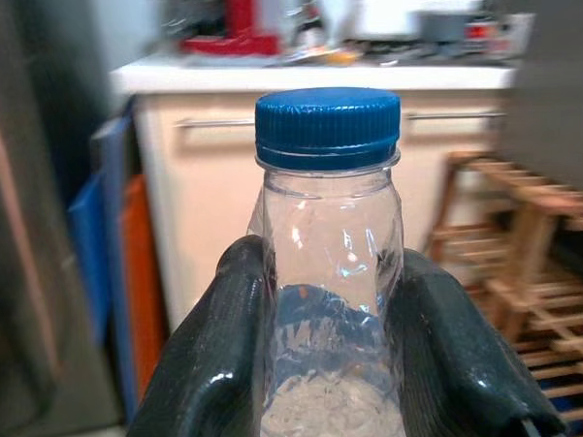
**Question:** Can you tell if the spot at pixel [435, 11] is closer to the camera than the blue cap @ [327, 126]?
(a) No
(b) Yes
**Answer:** a

**Question:** how far away is the spot at pixel [179, 196] from the camera in this shot
(a) 138.6 centimetres
(b) 21.3 centimetres
(c) 39.8 centimetres
(d) 74.3 centimetres
**Answer:** d

**Question:** what is distance of the spot at pixel [179, 246] to the camera
(a) 47.0 centimetres
(b) 16.5 centimetres
(c) 79.3 centimetres
(d) 27.8 centimetres
**Answer:** c

**Question:** What depth does the camera see the spot at pixel [149, 303] at?
(a) 40.9 centimetres
(b) 83.0 centimetres
**Answer:** b

**Question:** How far is the blue cap @ [327, 126] located from the spot at pixel [210, 336]?
(a) 7.9 centimetres
(b) 3.9 centimetres
**Answer:** b

